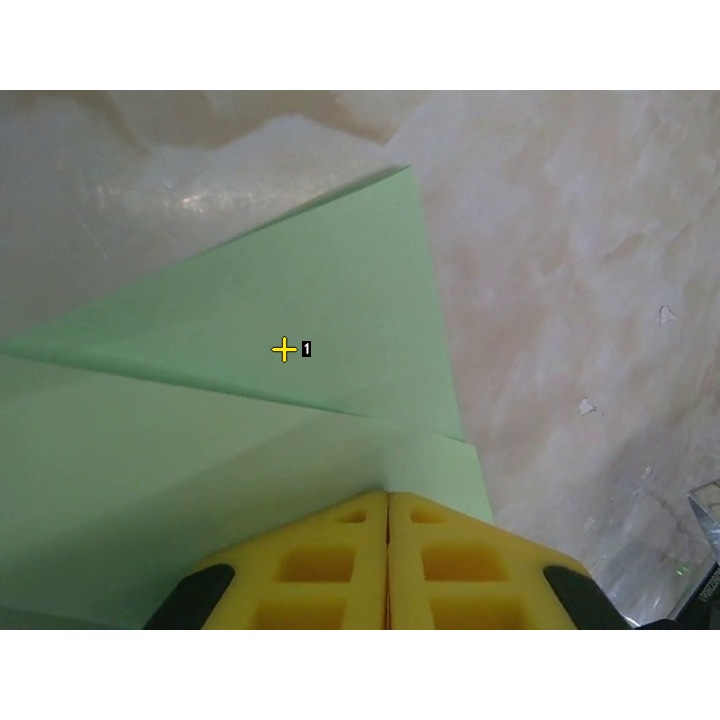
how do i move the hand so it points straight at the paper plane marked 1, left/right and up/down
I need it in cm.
left: 1.5, up: 4.0
